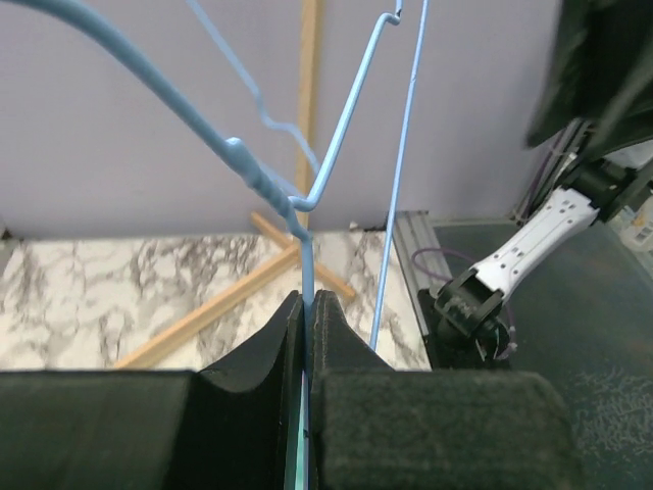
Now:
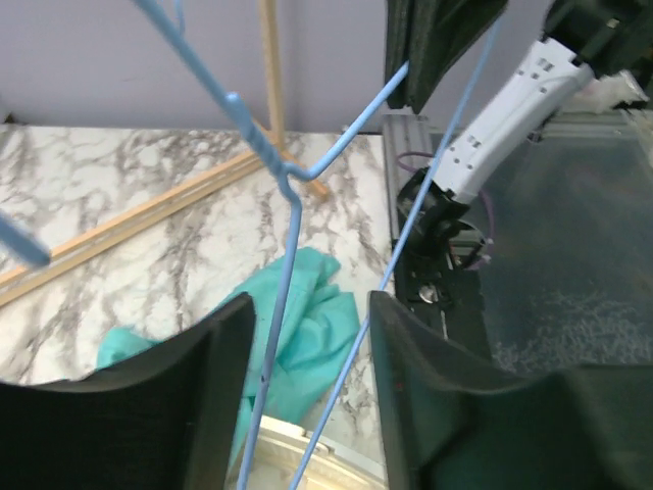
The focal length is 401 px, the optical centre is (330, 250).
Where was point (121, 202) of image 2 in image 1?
[144, 320]
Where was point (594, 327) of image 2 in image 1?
[623, 404]
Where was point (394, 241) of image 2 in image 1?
[425, 337]
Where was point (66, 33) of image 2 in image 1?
[86, 154]
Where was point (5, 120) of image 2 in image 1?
[2, 236]
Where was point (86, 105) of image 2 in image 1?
[92, 217]
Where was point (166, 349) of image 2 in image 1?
on the gripper
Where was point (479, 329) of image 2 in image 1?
hidden
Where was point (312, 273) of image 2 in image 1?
hidden
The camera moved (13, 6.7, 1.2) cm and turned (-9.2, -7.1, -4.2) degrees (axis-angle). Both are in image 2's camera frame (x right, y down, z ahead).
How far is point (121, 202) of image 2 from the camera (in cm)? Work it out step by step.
In image 1: (144, 320)
Lens distortion: small
Corrected for the turn = (144, 320) rotated by (9.2, 7.1, 4.2) degrees = (201, 242)
Shift in x = 201 - 121 = 80 px
Pixels from centre = 201 - 330 = -129 px
Depth = (focal length × move right - pixels from centre × move ahead) / shift = (401 × 13 - (-129) × 1.2) / 80 = (5213 - (-154.8)) / 80 = 5367.8 / 80 = 67.1 cm
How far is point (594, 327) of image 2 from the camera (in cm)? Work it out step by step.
In image 1: (623, 404)
Lens distortion: small
Corrected for the turn = (623, 404) rotated by (9.2, 7.1, 4.2) degrees = (677, 369)
Shift in x = 677 - 594 = 83 px
Pixels from centre = 677 - 330 = 347 px
Depth = (focal length × move right - pixels from centre × move ahead) / shift = (401 × 13 - 347 × 1.2) / 83 = (5213 - 416.4) / 83 = 4796.6 / 83 = 57.8 cm
